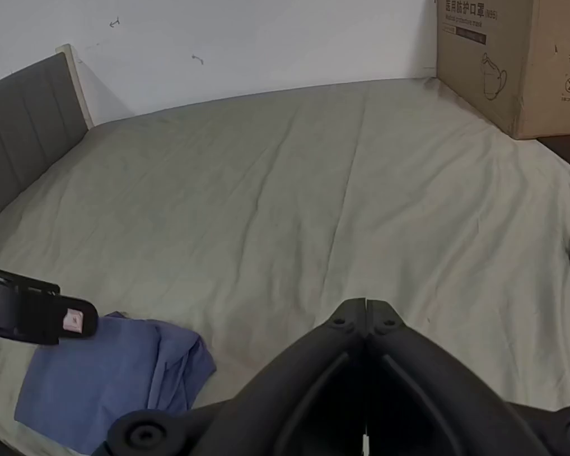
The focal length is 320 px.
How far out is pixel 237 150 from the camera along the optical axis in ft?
2.489

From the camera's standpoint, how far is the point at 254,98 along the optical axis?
108.0cm

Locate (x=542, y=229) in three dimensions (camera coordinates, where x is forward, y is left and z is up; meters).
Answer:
(0.373, -0.383, -0.019)

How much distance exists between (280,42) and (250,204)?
78.0 centimetres

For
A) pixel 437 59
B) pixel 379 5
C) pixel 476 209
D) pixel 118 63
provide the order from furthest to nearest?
pixel 118 63
pixel 437 59
pixel 379 5
pixel 476 209

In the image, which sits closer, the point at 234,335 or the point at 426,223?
the point at 234,335

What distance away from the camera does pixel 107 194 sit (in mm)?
706

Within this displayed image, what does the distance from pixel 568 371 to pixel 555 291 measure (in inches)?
4.58

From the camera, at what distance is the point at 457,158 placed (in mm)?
563

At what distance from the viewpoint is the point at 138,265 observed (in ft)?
1.628

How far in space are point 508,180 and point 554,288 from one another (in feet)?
0.854

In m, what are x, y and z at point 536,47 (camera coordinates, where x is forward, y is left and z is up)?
(0.445, -0.520, 0.370)

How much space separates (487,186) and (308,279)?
0.356 m

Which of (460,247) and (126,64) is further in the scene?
(126,64)

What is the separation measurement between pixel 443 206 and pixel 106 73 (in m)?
1.371

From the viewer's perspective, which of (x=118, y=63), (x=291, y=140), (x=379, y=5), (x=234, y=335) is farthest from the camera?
(x=118, y=63)

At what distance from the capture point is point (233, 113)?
98.7cm

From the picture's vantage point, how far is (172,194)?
2.122ft

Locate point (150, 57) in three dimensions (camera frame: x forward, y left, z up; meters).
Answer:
(1.097, 0.571, 0.633)

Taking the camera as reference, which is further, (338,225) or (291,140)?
(291,140)

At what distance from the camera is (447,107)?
30.65 inches

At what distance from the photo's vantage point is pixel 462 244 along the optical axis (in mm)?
397

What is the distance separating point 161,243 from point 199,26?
90.4cm
